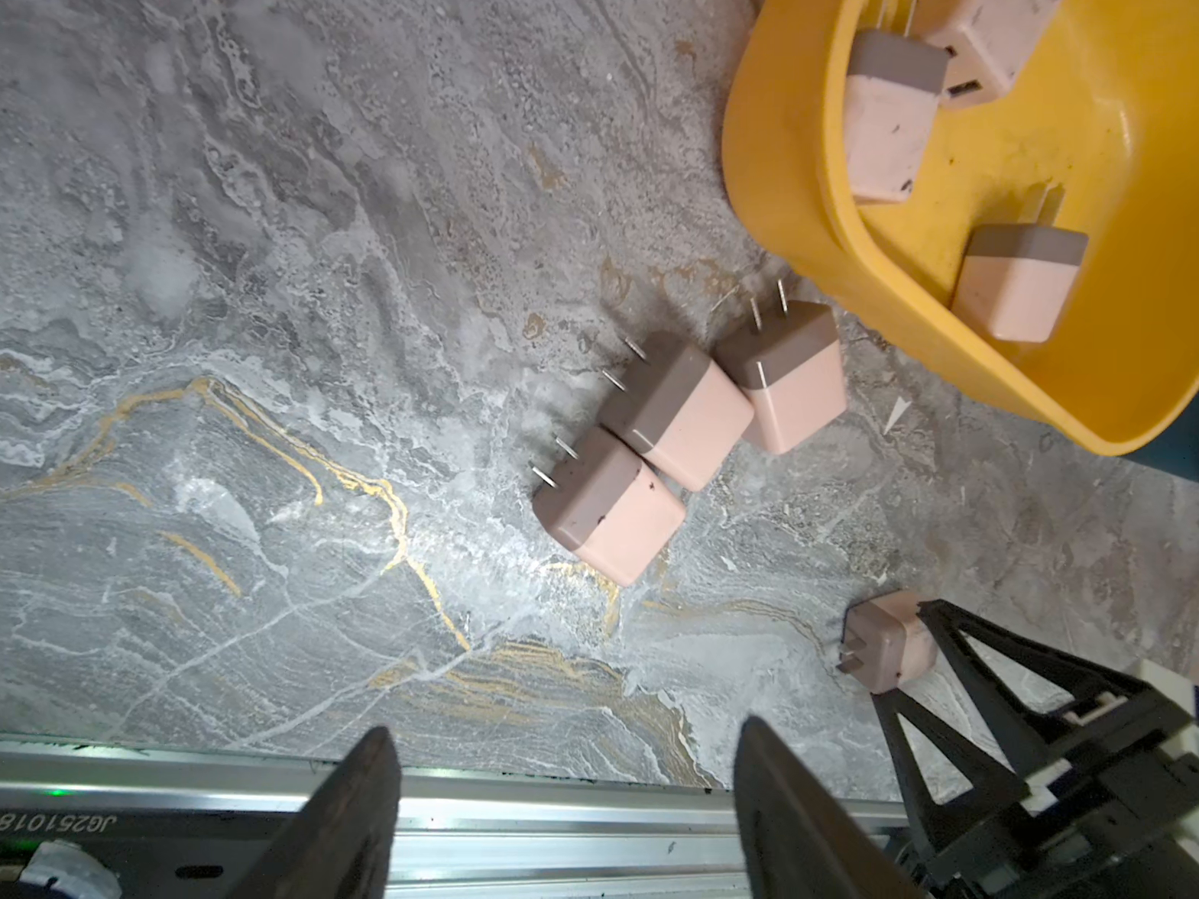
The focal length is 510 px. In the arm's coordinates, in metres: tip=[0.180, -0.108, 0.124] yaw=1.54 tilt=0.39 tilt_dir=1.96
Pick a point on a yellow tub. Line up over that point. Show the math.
Yellow tub: pixel (1157, 108)
Where the gripper would land: (462, 504)
Gap right in the picture ≈ 0.320 m
Gap up in the picture ≈ 0.144 m
Picture right, in the arm's axes = (cos(yaw), sin(yaw)) = (cos(1.54), sin(1.54)) = (0.031, 1.000)
Picture up, in the arm's axes = (-sin(yaw), cos(yaw)) = (-1.000, 0.031)
Move = gap right × picture right + gap up × picture up = 0.320 × (0.031, 1.000) + 0.144 × (-1.000, 0.031) = (-0.134, 0.324) m
Target = tip + move = (0.180, -0.108) + (-0.134, 0.324) = (0.046, 0.216) m
Distance to move = √((-0.134)² + 0.324²) = 0.351 m
Lined up already (within 0.02 m)? 0.351 ≥ 0.02, so no
